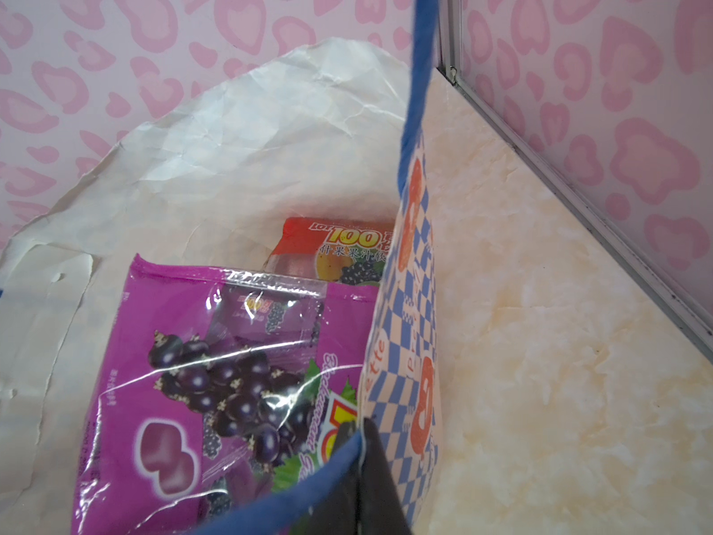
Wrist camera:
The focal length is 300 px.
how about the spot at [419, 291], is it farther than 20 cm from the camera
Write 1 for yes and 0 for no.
0

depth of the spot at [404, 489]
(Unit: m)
0.128 m

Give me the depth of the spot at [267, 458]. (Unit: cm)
12.9 cm

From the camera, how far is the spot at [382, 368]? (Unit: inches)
4.1 in

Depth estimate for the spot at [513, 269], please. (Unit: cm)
35.2 cm

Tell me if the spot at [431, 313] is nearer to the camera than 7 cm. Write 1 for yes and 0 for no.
0

